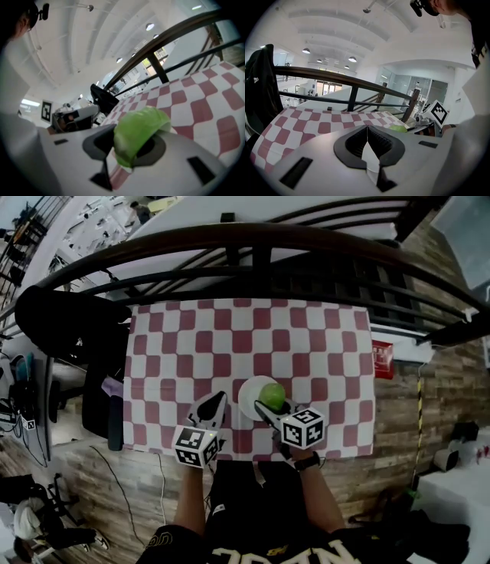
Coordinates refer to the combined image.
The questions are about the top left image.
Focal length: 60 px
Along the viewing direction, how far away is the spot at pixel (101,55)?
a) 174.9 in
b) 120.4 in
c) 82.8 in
a

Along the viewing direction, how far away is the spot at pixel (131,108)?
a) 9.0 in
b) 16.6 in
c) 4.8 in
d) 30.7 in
b

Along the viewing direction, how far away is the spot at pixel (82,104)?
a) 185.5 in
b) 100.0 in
b

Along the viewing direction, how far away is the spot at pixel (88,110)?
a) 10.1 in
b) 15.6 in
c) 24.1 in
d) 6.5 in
d

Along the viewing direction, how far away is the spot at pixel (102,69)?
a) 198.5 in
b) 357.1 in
a

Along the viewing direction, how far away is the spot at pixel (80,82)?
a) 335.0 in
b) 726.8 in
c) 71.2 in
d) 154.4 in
d

